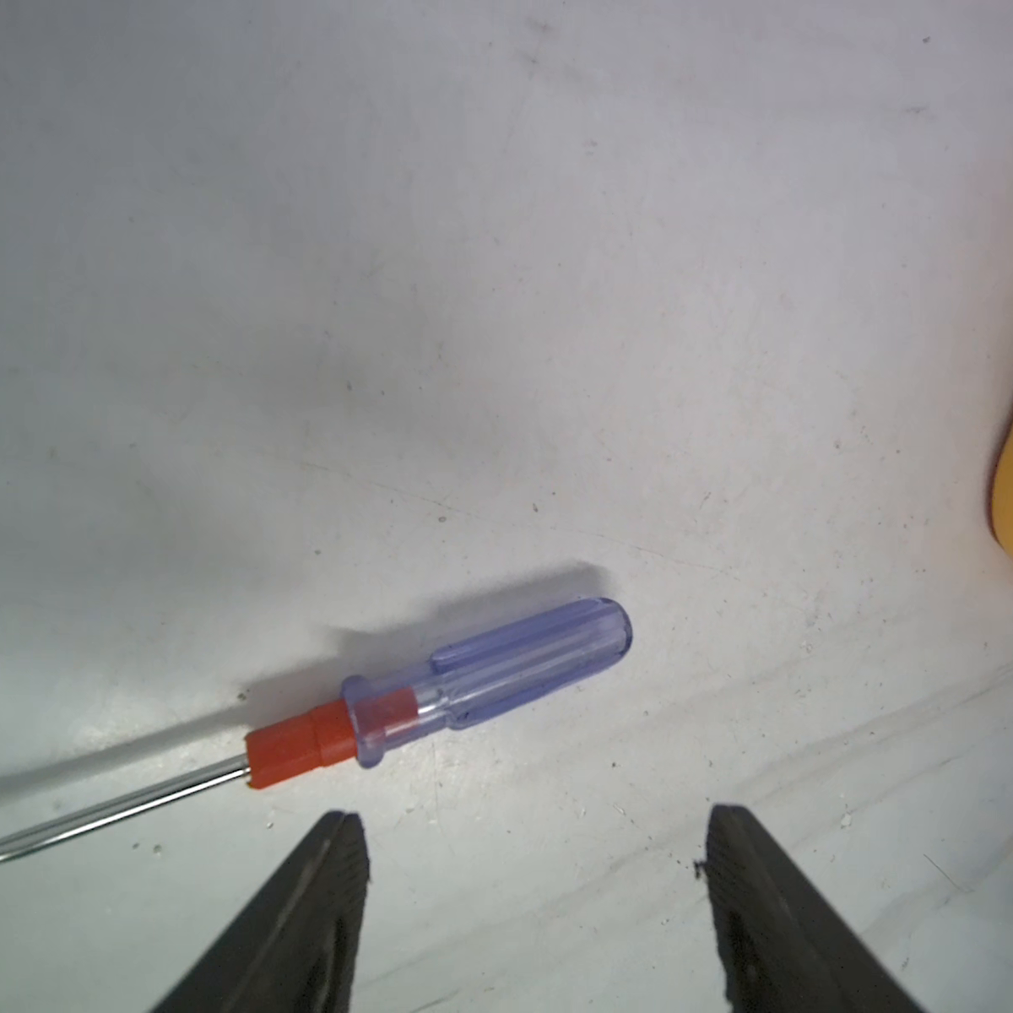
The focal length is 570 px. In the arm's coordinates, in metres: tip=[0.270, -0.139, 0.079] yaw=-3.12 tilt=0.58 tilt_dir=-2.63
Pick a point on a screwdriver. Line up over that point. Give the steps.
Screwdriver: at (288, 745)
Where the gripper would land: (404, 684)
Error right in the image ≈ -0.027 m
Error up in the image ≈ -0.006 m
Image right, in the arm's axes = (cos(yaw), sin(yaw)) = (cos(-3.12), sin(-3.12)) = (-1.000, -0.022)
Image up, in the arm's axes = (-sin(yaw), cos(yaw)) = (0.022, -1.000)
Move = error right × image right + error up × image up = -0.027 × (-1.000, -0.022) + (-0.006) × (0.022, -1.000) = (0.027, 0.007) m
Target = tip + move = (0.270, -0.139) + (0.027, 0.007) = (0.297, -0.132) m
Length of the move = √(0.027² + 0.007²) = 0.028 m
Lined up before the move (within 0.02 m)? 0.028 ≥ 0.02, so no
